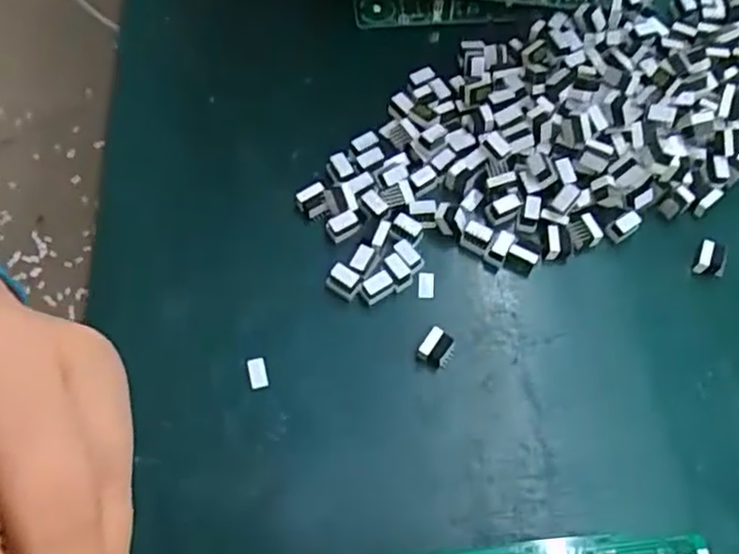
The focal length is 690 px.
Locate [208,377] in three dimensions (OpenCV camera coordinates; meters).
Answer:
(-0.063, 0.040, 0.276)

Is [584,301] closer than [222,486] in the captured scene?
No

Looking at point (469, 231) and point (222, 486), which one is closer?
point (222, 486)

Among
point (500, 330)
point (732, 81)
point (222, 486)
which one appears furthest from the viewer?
point (732, 81)

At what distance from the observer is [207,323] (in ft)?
0.94

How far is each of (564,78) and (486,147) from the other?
5.2 cm

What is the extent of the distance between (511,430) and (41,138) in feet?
3.82

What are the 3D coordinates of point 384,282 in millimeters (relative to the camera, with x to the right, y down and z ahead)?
(6, 2, 285)

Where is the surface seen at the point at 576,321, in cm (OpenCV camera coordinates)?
(8.8, 1.9, 28.9)

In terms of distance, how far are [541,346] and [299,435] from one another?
10.5 cm

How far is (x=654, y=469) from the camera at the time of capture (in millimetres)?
263

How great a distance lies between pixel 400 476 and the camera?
0.855 ft

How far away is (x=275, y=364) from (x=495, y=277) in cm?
10.2

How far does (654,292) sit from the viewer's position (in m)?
0.29

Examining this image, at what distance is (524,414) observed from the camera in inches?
10.63

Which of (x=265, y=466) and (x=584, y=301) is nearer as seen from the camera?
(x=265, y=466)

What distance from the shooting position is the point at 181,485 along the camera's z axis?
260 millimetres

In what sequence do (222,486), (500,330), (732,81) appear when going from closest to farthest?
(222,486) < (500,330) < (732,81)

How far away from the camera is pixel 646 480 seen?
0.26 metres

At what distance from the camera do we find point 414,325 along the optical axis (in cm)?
28.7

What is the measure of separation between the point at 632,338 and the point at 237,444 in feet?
0.55

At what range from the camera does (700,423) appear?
27.0 cm

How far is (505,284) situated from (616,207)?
61 mm
